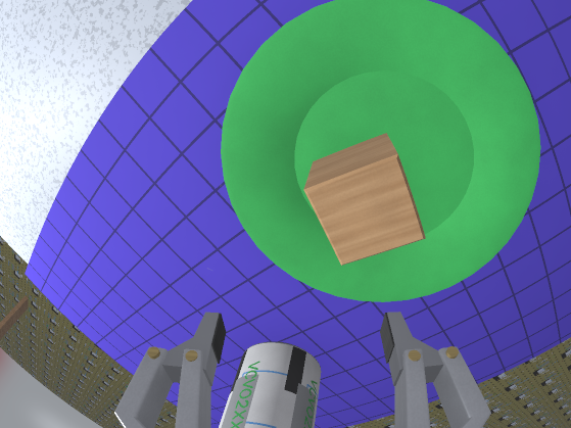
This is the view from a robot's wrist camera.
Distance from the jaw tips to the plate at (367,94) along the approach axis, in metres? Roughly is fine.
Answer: roughly 0.08 m
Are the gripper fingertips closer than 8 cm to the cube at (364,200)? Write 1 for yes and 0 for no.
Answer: 1
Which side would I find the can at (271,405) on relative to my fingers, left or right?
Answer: left
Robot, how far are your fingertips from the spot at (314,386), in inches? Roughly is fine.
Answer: roughly 6 in
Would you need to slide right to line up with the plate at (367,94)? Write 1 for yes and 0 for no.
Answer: 1
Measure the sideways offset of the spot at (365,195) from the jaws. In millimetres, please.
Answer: 26 mm right
